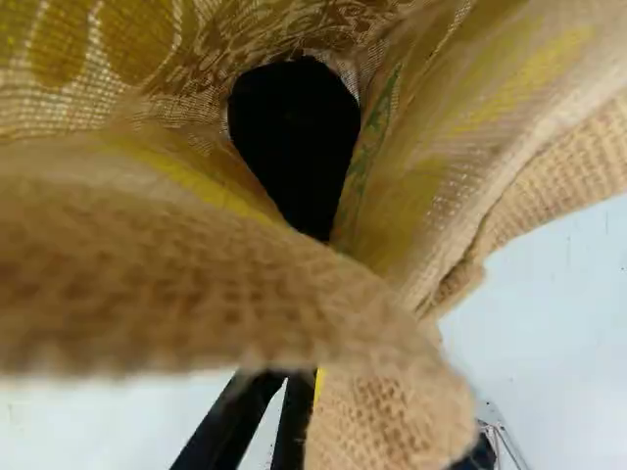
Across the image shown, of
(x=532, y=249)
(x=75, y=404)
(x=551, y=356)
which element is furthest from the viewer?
(x=75, y=404)

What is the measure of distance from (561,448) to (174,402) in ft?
3.750

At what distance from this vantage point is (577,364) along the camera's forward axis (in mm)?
553

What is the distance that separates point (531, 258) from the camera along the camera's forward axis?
468mm

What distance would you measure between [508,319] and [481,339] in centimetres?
7.3

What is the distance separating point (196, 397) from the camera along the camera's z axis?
63.9cm

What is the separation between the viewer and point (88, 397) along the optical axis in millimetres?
675

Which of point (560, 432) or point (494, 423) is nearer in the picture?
point (494, 423)

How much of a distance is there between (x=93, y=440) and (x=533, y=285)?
4.466 feet

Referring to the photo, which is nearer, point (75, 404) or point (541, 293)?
point (541, 293)

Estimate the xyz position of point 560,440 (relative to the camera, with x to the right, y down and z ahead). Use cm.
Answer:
(69.3, 57.1, 64.6)

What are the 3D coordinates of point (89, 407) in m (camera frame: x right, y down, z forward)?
(-0.715, 0.502, 0.691)

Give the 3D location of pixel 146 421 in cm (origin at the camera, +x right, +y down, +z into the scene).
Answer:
(-53.2, 53.6, 69.2)

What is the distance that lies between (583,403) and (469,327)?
44.3cm

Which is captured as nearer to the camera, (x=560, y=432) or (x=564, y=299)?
(x=564, y=299)

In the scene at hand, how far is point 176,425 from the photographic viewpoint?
2.252ft

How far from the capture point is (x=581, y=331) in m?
0.521

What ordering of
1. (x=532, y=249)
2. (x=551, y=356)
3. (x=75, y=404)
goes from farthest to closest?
1. (x=75, y=404)
2. (x=551, y=356)
3. (x=532, y=249)

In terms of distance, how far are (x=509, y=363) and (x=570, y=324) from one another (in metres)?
0.158

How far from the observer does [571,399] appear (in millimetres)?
591

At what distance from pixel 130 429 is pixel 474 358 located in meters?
1.021

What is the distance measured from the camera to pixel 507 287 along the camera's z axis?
49.1 centimetres

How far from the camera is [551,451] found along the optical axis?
0.661 m
